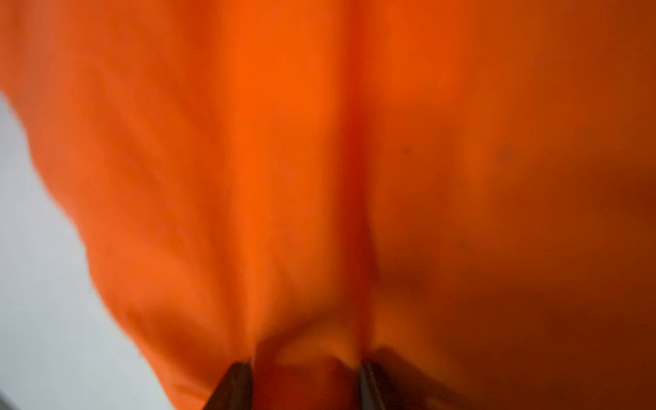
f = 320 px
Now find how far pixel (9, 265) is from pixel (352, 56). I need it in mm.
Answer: approximately 248 mm
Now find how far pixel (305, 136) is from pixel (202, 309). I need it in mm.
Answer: approximately 71 mm
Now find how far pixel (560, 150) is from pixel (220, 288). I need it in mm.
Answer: approximately 99 mm
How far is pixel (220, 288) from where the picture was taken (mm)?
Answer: approximately 107 mm
